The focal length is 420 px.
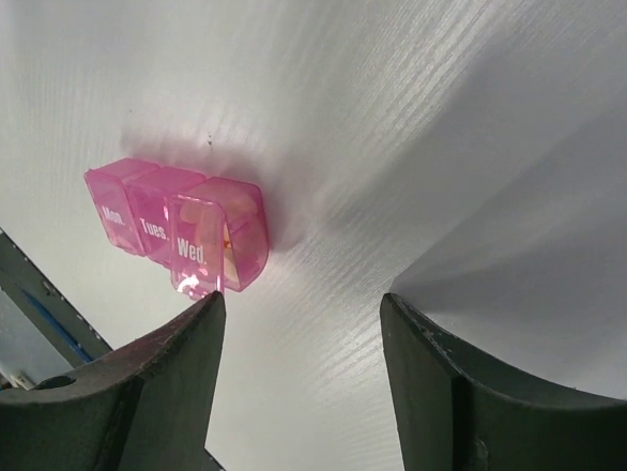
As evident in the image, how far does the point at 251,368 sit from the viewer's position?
0.232 m

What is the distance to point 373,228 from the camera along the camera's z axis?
0.139 metres

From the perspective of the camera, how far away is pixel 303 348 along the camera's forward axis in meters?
0.195

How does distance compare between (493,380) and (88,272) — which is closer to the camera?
(493,380)

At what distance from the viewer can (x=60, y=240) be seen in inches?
11.83

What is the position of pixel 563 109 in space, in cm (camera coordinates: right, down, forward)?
(5.6, -2.8, 9.4)

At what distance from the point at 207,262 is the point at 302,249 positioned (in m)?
0.036

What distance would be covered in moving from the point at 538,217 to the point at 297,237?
8.4cm

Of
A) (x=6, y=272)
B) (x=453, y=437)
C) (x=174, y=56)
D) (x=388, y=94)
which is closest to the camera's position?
(x=453, y=437)

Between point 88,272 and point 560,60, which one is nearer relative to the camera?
point 560,60

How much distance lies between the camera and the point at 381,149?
0.124 metres

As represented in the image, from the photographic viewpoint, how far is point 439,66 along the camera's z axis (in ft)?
0.342

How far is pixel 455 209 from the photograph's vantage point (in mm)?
120

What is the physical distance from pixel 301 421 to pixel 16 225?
0.282 m

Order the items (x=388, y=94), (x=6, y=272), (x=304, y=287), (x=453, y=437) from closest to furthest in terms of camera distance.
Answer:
1. (x=453, y=437)
2. (x=388, y=94)
3. (x=304, y=287)
4. (x=6, y=272)

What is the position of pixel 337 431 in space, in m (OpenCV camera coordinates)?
(0.013, 0.102, 0.214)

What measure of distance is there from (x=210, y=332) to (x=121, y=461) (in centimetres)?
5.8

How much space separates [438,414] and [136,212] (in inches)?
5.43

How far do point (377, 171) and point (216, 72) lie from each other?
66 mm

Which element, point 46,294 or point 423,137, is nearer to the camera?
point 423,137

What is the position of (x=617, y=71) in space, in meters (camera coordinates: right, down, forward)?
(0.062, -0.034, 0.085)

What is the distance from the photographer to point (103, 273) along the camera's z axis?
0.934 feet

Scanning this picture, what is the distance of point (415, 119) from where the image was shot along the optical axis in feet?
0.373
